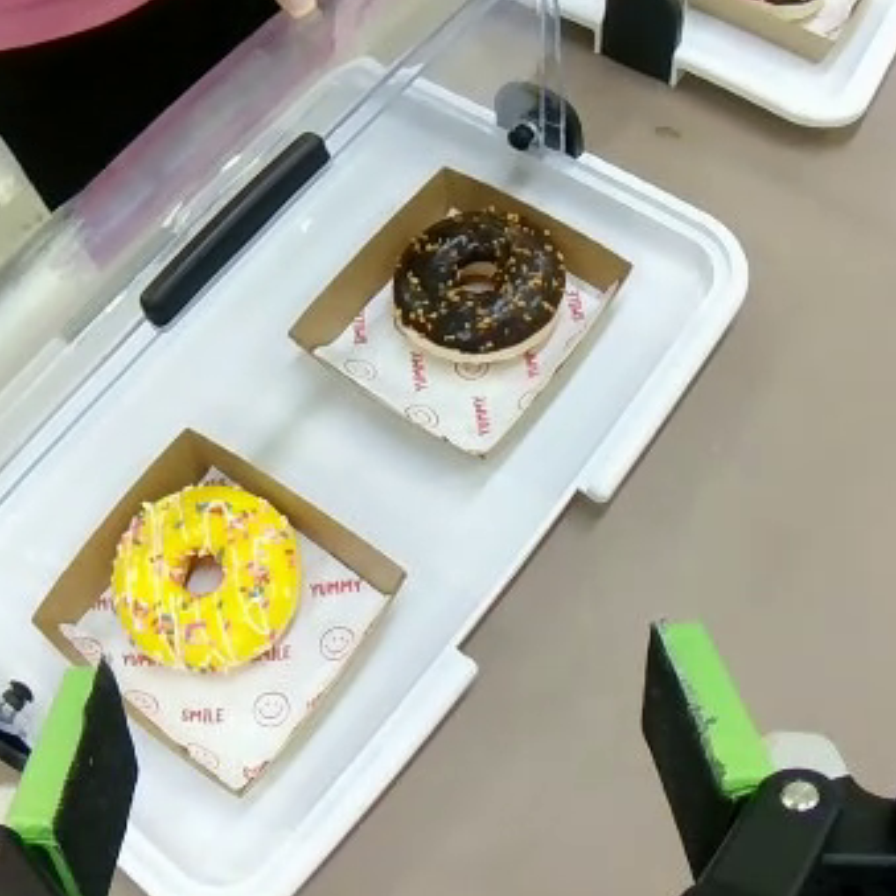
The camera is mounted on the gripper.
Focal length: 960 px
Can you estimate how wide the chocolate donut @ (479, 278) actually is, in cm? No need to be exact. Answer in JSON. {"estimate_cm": 9}
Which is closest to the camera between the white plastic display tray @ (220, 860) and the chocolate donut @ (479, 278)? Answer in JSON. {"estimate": "white plastic display tray"}
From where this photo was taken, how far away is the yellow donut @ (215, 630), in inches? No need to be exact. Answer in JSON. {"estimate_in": 17}
